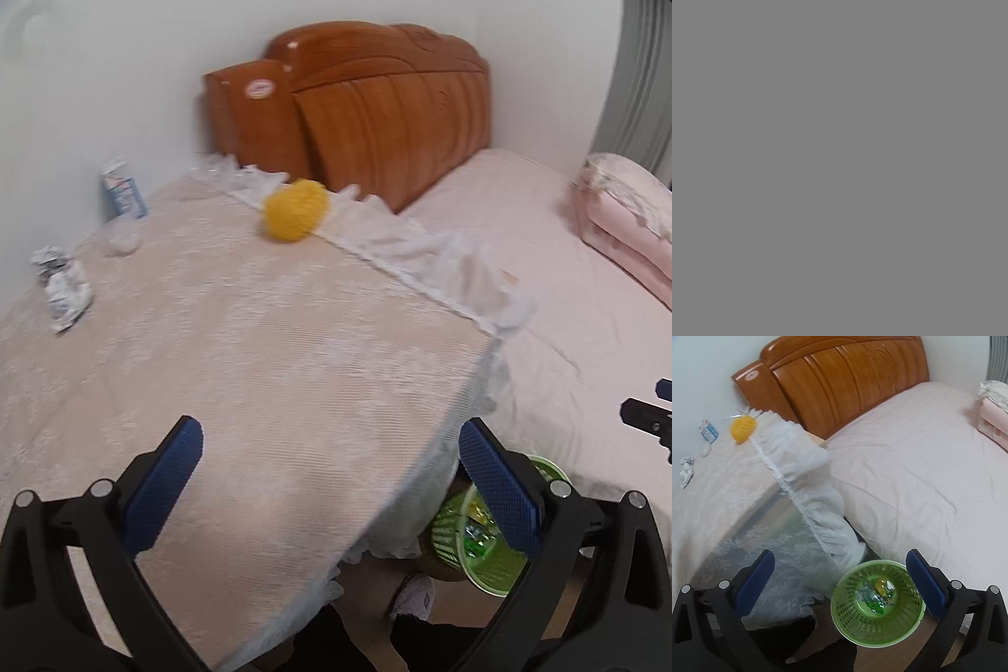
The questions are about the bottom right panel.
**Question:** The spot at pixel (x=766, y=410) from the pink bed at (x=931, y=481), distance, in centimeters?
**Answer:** About 69.1 cm

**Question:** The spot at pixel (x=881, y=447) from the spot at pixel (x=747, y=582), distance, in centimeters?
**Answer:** About 67.8 cm

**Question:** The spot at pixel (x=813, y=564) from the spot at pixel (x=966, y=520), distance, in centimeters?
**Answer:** About 52.2 cm

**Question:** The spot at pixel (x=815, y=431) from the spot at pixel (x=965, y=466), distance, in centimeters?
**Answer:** About 69.3 cm

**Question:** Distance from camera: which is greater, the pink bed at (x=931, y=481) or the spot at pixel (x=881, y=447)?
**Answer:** The spot at pixel (x=881, y=447)

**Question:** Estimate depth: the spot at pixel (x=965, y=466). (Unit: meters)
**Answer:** About 0.517 m

